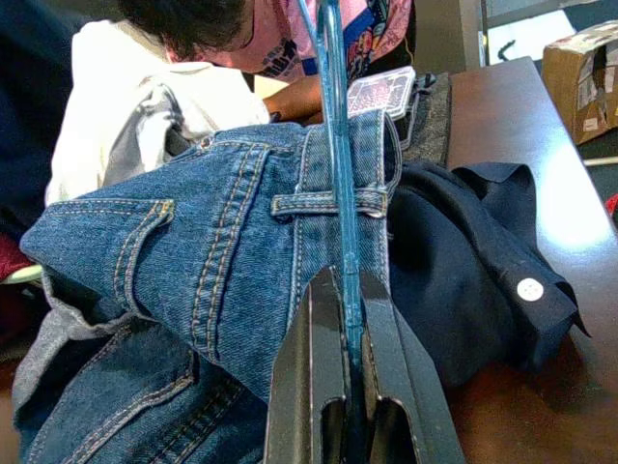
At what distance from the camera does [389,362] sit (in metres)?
0.071

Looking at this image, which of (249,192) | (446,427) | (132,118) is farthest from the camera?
(132,118)

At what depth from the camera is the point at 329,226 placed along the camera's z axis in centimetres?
14.3

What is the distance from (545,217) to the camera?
0.318 metres

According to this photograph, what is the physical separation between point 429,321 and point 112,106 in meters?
0.298

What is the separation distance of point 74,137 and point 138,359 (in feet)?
0.617

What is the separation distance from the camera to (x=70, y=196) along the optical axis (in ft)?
0.972

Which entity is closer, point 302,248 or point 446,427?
point 446,427

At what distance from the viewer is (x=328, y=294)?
88 mm

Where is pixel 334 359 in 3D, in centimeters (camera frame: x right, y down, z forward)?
(0.5, 2.4, 7.1)

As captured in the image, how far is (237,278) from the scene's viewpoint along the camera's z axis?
0.144 m

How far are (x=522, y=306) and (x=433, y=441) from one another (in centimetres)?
15.3

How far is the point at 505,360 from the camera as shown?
0.718 ft

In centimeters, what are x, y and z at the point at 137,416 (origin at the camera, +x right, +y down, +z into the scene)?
(-8.6, 9.5, 19.7)

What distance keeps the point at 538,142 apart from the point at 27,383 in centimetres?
49.1

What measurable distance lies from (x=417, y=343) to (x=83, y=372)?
0.279 meters

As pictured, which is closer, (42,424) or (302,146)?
(302,146)

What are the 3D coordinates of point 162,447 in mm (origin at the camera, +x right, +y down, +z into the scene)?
(-71, 108, 191)

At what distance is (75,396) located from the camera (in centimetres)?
25.6

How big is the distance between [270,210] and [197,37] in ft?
1.584

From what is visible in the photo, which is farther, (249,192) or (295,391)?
(249,192)

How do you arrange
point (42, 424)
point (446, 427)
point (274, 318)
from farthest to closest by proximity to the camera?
point (42, 424) → point (274, 318) → point (446, 427)

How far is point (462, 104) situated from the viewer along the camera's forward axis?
1.765ft
